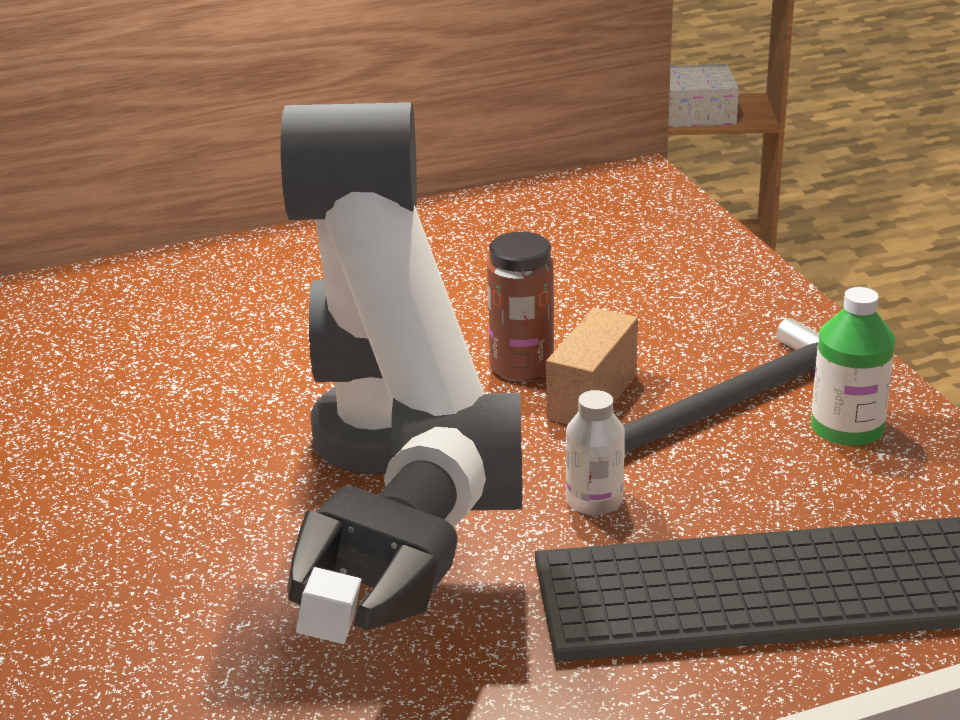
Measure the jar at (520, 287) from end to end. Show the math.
Actual size ≈ 15.1 cm
Endpoints: (520, 232), (520, 381)
Size in the image = 381 − 232 = 149 px
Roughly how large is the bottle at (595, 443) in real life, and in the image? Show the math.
Actual size ≈ 11.4 cm
Endpoints: (595, 390), (595, 514)
Size in the image = 514 − 390 = 124 px
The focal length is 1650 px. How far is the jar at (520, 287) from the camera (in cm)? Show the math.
Depth = focal length × actual size / size in the image = 1650 × 15.1 / 149 = 167.2 cm
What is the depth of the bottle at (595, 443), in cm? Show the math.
Depth = focal length × actual size / size in the image = 1650 × 11.4 / 124 = 151.7 cm
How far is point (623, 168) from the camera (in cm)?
210.5
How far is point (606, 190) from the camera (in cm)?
205.2
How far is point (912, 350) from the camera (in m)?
3.522
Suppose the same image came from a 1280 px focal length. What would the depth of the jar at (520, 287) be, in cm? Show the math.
Depth = focal length × actual size / size in the image = 1280 × 15.1 / 149 = 129.7 cm
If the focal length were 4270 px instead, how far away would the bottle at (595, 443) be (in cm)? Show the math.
Depth = focal length × actual size / size in the image = 4270 × 11.4 / 124 = 392.6 cm
